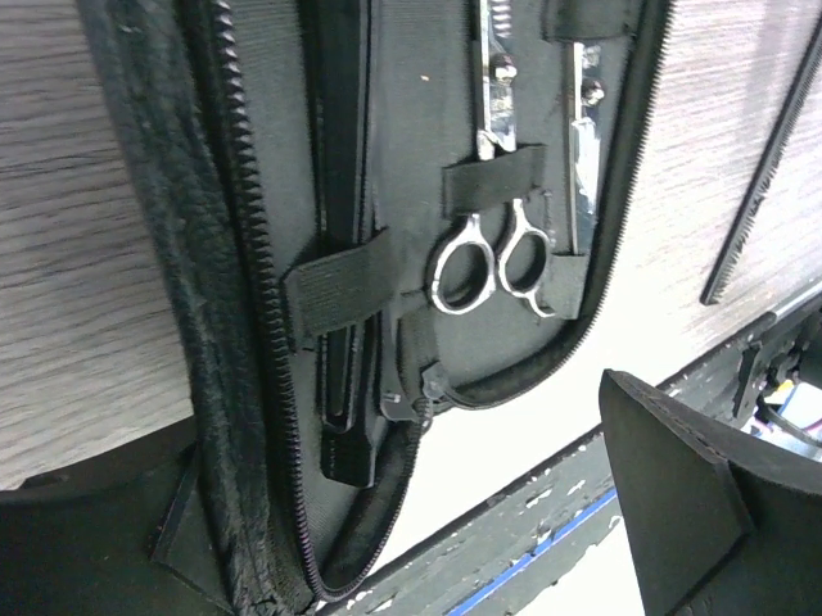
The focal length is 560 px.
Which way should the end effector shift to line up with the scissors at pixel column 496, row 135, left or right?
Right.
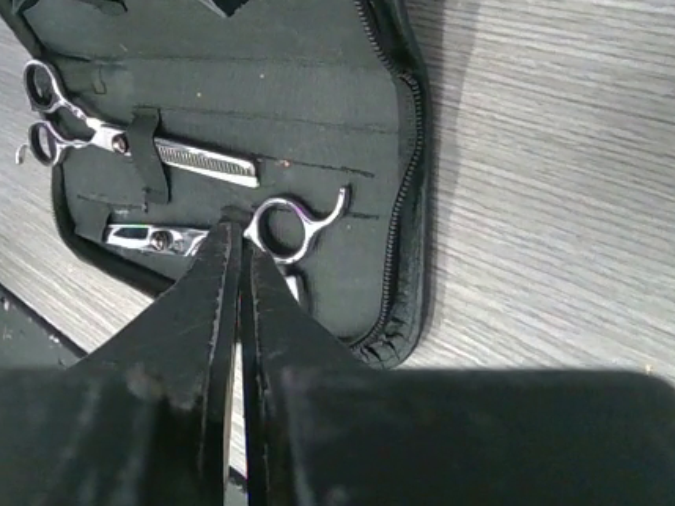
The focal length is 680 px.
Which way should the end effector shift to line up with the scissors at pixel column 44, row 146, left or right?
Left.
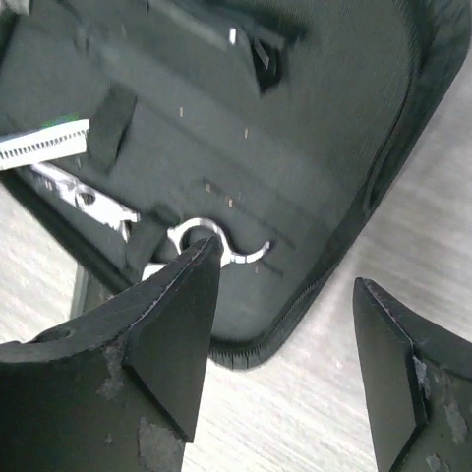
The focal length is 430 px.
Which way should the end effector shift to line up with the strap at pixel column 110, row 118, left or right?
Left.
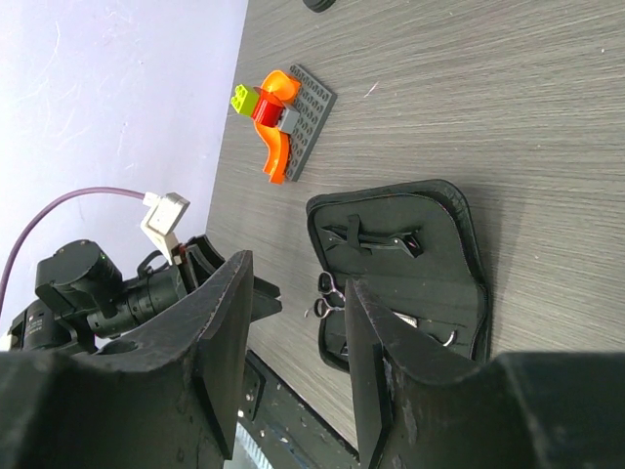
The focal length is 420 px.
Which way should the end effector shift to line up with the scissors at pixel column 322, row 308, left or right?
Right.
